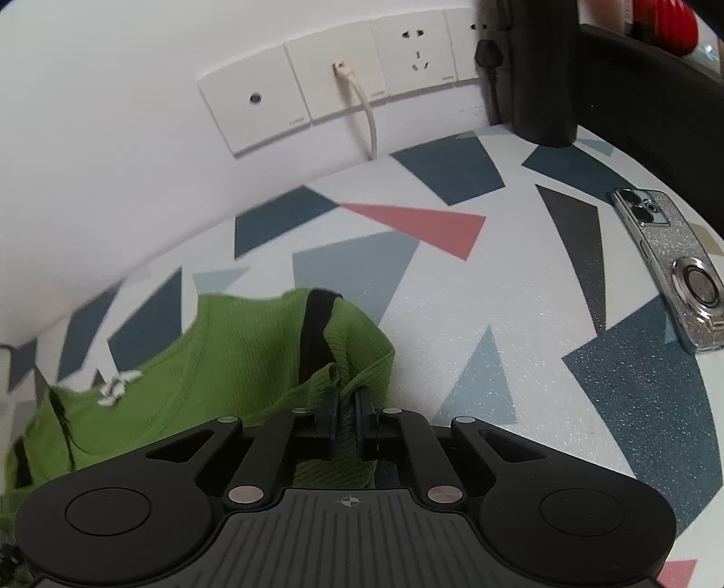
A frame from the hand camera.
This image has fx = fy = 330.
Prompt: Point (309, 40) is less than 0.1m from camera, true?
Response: No

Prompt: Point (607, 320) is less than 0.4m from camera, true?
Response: Yes

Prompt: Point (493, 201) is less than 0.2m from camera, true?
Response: No

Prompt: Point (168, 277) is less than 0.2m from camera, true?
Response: No

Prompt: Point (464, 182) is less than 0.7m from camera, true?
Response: Yes

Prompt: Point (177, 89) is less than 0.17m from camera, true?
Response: No

